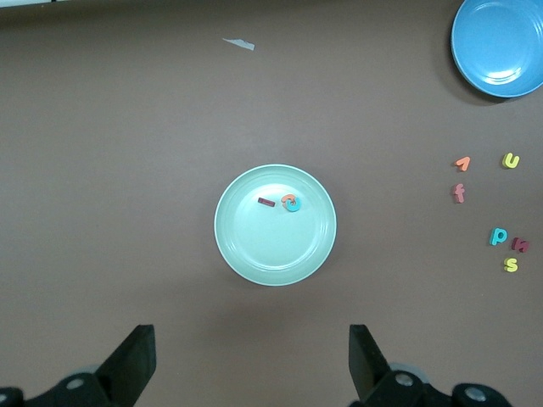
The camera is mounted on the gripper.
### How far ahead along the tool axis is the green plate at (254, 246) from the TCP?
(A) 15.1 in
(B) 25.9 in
A

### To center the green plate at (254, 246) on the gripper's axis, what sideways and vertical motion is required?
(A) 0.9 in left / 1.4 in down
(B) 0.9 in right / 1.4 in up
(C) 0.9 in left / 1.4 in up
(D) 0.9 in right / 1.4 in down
A

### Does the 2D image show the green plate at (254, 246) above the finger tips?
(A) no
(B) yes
B

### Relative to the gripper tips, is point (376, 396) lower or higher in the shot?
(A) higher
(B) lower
B

